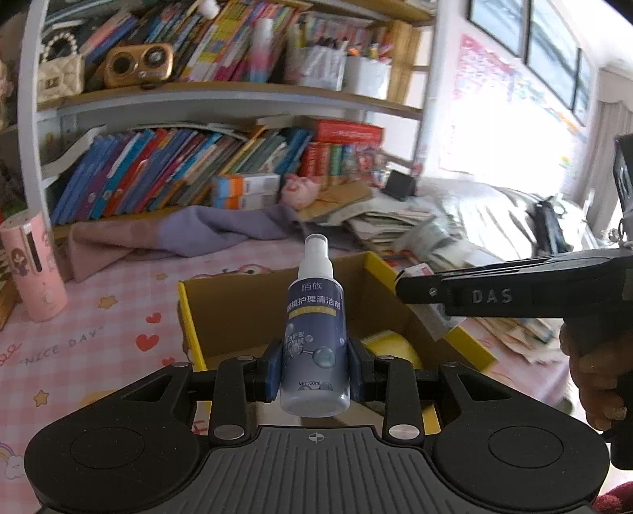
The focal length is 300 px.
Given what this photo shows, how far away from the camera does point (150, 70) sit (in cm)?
43.1

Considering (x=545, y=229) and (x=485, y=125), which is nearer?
(x=485, y=125)

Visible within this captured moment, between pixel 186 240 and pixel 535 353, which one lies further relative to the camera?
pixel 186 240

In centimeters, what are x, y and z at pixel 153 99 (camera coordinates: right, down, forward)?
(-36.7, -36.1, 53.6)

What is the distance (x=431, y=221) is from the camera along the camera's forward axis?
23.40 inches

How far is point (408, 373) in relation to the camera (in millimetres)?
85

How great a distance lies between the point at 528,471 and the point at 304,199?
0.67m

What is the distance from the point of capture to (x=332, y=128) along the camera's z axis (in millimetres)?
762

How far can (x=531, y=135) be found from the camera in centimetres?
146.4

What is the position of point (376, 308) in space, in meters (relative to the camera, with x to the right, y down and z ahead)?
(0.079, 0.067, 0.384)

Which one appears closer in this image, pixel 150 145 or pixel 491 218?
pixel 150 145

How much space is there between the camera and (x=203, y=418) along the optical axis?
0.26m

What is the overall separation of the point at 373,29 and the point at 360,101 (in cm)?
26.8

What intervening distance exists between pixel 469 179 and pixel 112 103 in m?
1.52

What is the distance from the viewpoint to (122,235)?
0.48 m

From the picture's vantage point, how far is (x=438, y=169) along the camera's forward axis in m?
1.25

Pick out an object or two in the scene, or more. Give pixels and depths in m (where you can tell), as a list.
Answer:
- yellow tape roll [391, 347]: 0.290 m
- dark blue spray bottle [315, 341]: 0.123 m
- open yellow cardboard box [381, 273]: 0.369 m
- bookshelf [221, 101]

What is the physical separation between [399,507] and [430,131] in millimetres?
880
